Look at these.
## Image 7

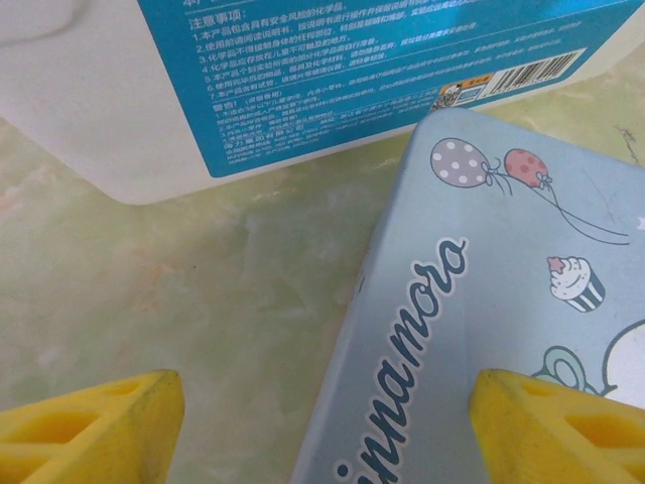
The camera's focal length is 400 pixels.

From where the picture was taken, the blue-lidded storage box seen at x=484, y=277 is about 10.2 cm away.
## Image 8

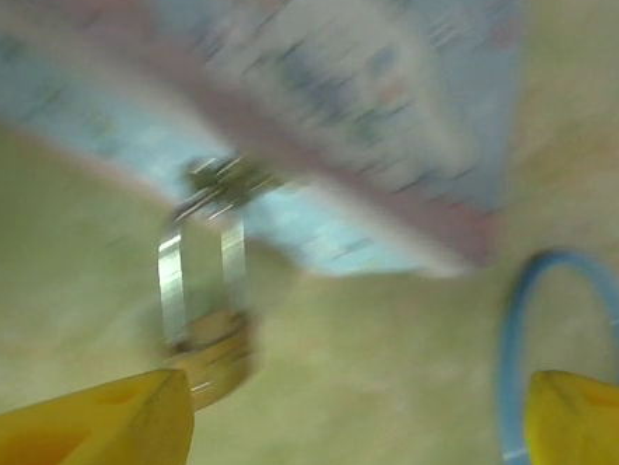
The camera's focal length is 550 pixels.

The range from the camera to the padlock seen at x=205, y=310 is 19.8 cm.
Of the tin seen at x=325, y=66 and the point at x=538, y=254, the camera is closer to the tin seen at x=325, y=66.
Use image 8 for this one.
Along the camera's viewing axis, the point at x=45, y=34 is 10.4 cm out.
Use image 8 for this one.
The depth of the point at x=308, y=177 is 13.5 cm.
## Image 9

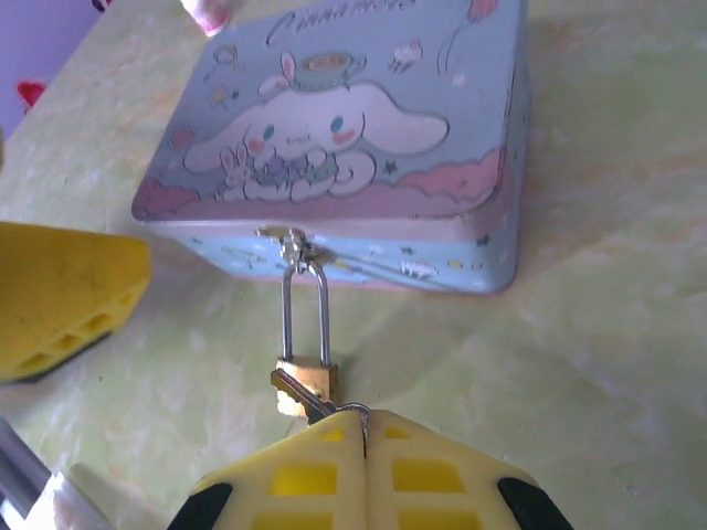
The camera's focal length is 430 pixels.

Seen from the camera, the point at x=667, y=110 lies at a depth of 19.8 cm.
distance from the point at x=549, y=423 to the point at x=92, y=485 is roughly 24.5 cm
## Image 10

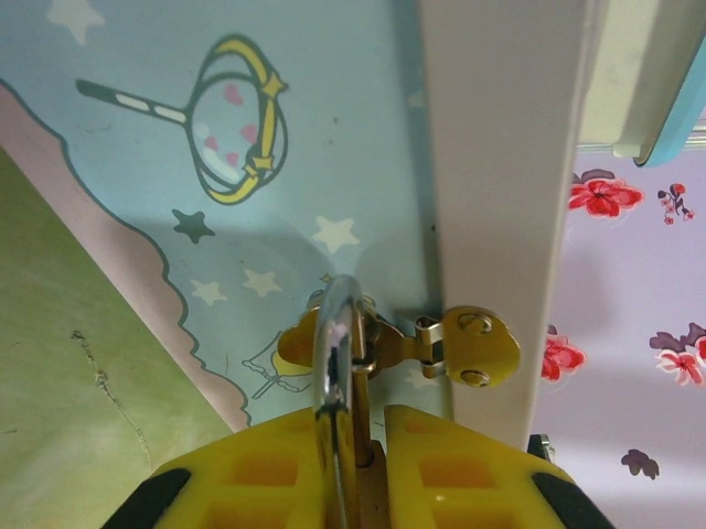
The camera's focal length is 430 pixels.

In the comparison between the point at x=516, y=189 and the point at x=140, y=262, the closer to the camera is the point at x=516, y=189.
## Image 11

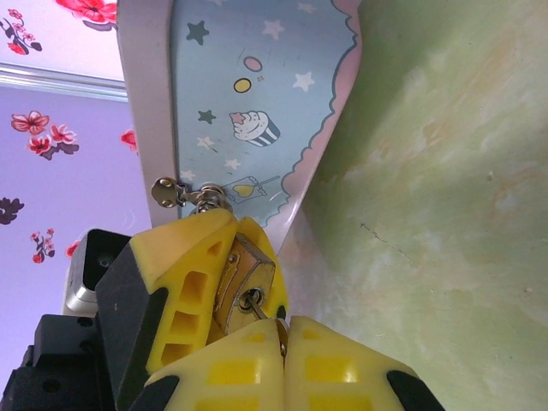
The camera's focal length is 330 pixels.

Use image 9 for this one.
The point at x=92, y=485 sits 24.1 cm from the camera.
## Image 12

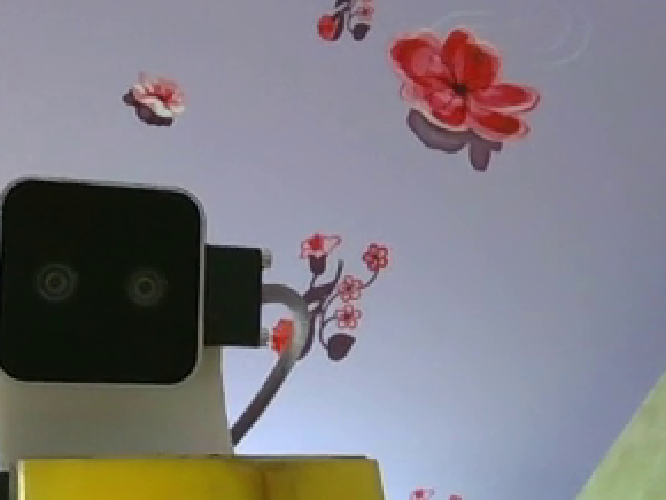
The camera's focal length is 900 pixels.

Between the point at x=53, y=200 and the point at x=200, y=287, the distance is 3.5 cm.
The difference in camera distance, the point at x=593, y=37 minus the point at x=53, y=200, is 51.4 cm.
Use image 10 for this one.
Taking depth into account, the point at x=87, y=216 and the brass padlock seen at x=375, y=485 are 7.2 cm apart.
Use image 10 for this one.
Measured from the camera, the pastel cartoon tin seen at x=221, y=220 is 7.3 cm away.
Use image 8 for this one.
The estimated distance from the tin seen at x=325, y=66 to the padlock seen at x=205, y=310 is 9.8 cm.
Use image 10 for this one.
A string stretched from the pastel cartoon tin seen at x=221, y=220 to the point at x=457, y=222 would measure 3.9 cm.
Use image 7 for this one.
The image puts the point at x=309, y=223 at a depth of 18.3 cm.
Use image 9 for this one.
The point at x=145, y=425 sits 24.4 cm from the camera.
